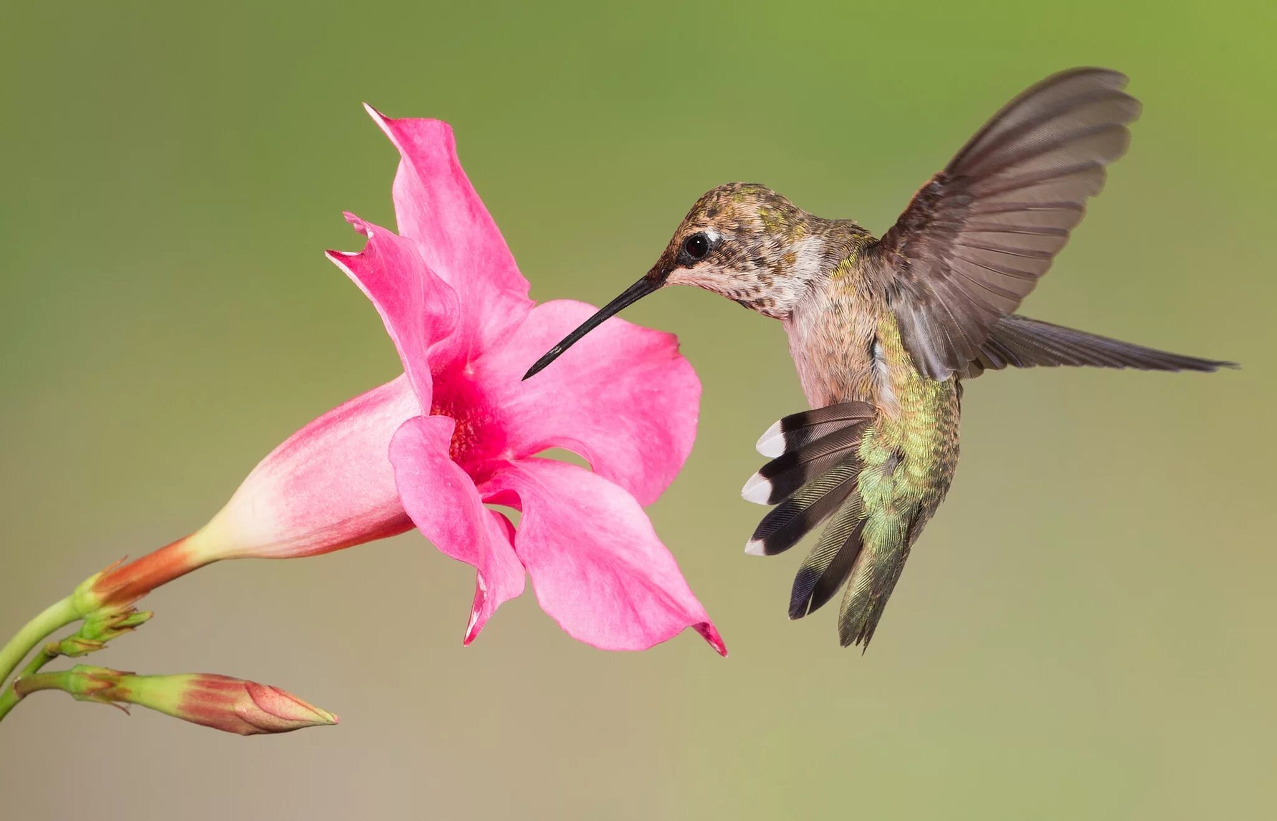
<question>What's the depth of the unopened bud at <188, 697> in this frame (m)? Return JSON.</question>
<answer>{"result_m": 0.182}</answer>
<question>From where this photo was taken, how far away is the hovering hummingbird at <901, 328> (m)? Return JSON.</question>
<answer>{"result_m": 0.218}</answer>
<question>Compute the depth of the point at <766, 265> in camera coordinates. Measure in m. Return JSON.</question>
<answer>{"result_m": 0.208}</answer>
